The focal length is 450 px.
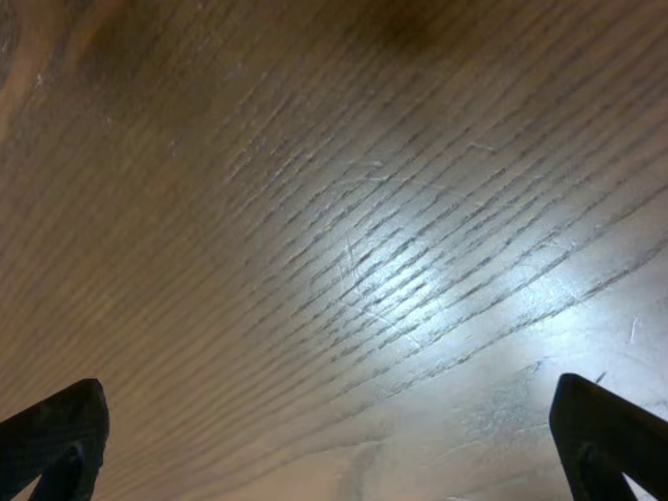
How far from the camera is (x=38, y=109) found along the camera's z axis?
0.140 meters

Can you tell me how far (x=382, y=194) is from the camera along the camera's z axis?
0.141 m

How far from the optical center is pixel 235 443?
20.6 cm

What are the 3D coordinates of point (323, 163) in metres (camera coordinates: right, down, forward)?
(-0.003, -0.027, 0.139)

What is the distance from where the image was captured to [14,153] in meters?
0.149

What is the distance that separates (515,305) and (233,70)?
4.66 inches

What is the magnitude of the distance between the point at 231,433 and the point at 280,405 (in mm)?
31

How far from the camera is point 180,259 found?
0.162m

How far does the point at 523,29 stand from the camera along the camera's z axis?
0.380ft

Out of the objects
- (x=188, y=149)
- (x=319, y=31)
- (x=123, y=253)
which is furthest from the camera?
(x=123, y=253)

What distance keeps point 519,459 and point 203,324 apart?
143 mm

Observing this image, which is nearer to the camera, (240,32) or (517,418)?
(240,32)

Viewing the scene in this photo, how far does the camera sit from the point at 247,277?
16.2cm

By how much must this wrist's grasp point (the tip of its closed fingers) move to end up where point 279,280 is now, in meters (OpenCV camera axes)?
(-0.018, -0.024, 0.066)

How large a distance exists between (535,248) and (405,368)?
6.5 cm

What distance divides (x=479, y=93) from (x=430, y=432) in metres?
0.135

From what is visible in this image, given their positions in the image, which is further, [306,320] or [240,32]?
[306,320]

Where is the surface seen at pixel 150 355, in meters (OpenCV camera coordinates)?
(-0.076, 0.044, 0.186)

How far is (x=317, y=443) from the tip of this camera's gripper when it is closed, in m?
0.117

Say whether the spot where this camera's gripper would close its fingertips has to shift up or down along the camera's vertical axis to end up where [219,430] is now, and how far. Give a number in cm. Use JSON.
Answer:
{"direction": "down", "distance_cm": 4.7}

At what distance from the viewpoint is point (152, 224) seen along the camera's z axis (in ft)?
0.512

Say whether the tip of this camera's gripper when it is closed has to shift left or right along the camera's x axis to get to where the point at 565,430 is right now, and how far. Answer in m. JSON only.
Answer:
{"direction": "right", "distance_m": 0.049}

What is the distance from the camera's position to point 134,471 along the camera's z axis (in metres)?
0.226

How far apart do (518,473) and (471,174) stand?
0.453 ft

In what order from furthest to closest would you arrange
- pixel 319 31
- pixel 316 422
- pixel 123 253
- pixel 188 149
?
pixel 316 422 > pixel 123 253 > pixel 188 149 > pixel 319 31

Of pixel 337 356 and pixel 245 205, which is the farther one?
pixel 337 356

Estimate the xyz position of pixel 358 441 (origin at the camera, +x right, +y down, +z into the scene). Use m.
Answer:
(0.011, 0.083, 0.196)
